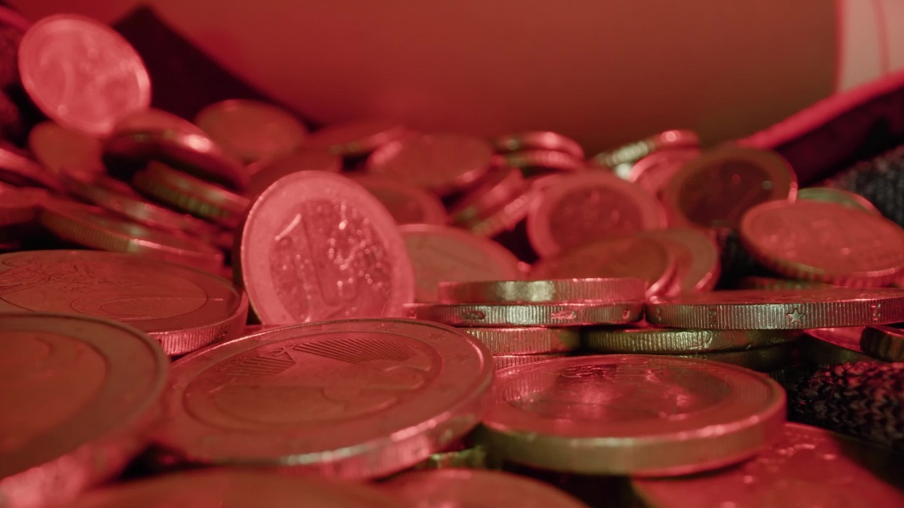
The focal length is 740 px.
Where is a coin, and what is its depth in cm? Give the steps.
Pixel: (330, 396)
Edges: (168, 411), (489, 381)
Span in pixels = √((489 - 168)² + (411 - 381)²) = 322 px
Real span ≈ 2.4 cm
Distance from the camera = focal length · real span / span in pixels = 740 · 2.4 / 322 = 5.5 cm
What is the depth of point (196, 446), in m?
0.050
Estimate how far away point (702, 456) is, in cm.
5.3
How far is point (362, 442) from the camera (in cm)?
4.9
